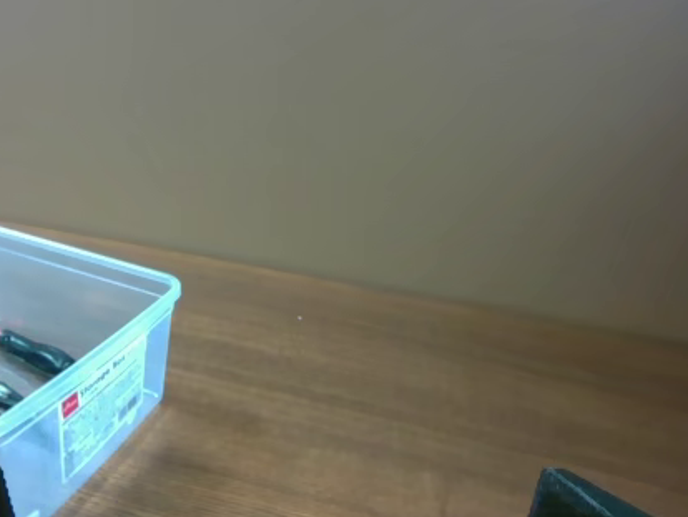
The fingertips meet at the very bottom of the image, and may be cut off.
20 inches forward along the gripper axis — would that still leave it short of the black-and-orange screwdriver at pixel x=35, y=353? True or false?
false
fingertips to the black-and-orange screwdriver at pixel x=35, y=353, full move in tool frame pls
left by 7.2 inches, down by 5.5 inches, forward by 11.1 inches
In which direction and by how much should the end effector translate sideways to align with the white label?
left by 4.0 inches
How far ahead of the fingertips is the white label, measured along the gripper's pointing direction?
7.2 inches
